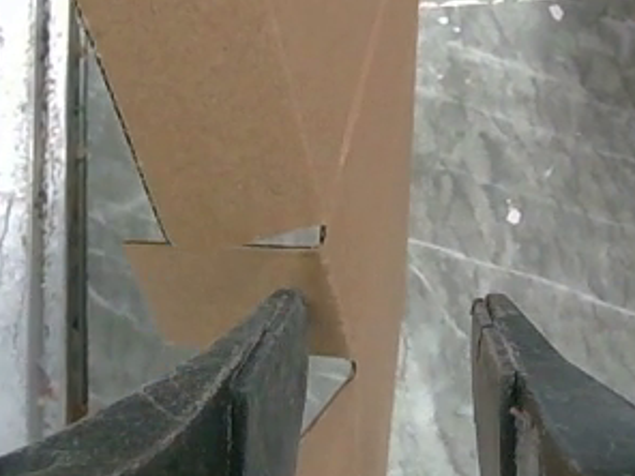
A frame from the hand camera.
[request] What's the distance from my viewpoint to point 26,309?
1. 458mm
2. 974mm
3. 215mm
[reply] 1
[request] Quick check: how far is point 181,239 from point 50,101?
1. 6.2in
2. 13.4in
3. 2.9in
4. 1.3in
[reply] 2
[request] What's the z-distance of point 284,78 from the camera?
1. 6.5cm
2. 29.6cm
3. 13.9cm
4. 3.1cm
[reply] 3
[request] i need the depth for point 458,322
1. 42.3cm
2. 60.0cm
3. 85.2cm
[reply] 1
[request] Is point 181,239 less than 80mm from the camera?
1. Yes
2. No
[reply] 2
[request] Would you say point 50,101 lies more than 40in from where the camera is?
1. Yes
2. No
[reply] 2
